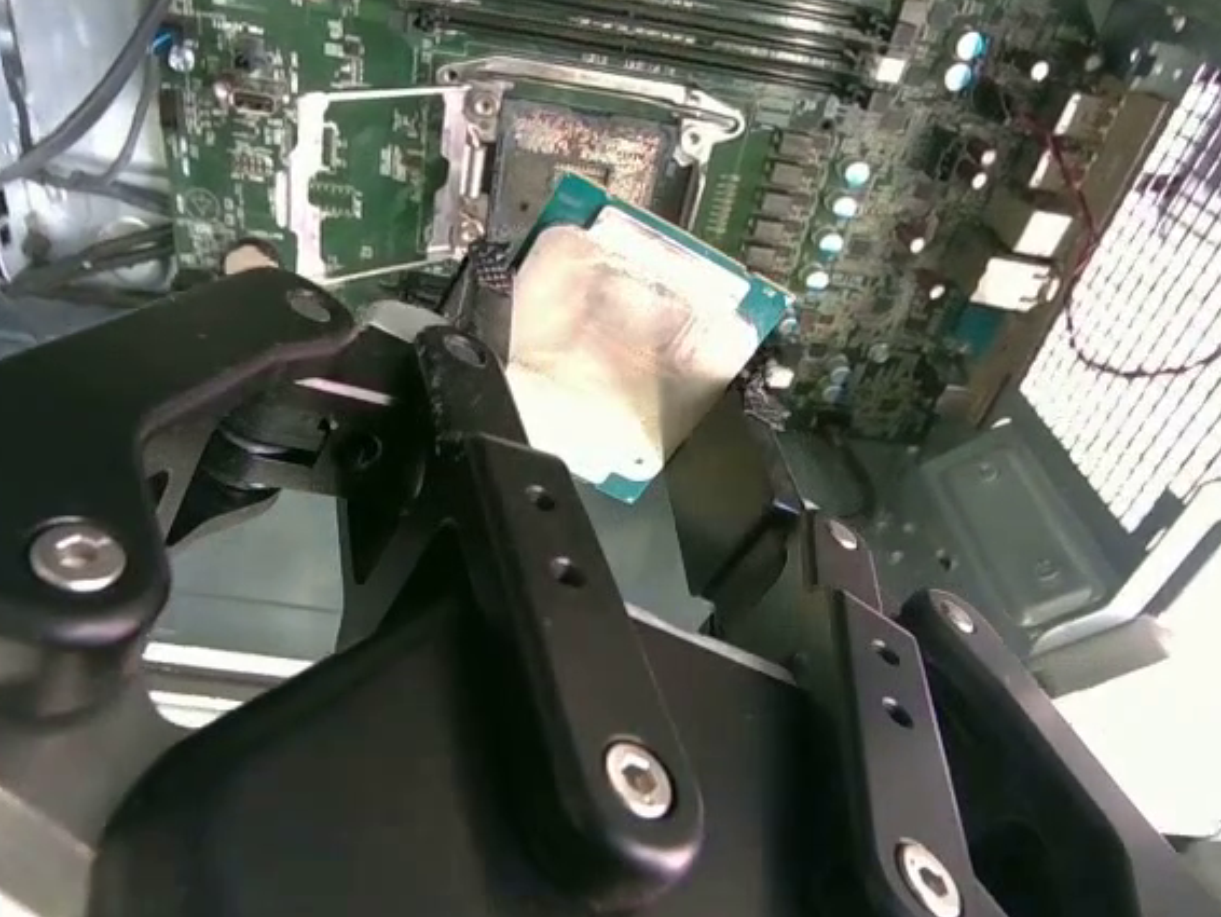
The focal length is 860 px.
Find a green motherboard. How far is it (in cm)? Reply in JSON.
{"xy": [762, 65], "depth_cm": 27.3}
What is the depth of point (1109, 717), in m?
0.231
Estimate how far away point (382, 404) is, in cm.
10.6
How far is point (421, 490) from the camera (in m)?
0.098
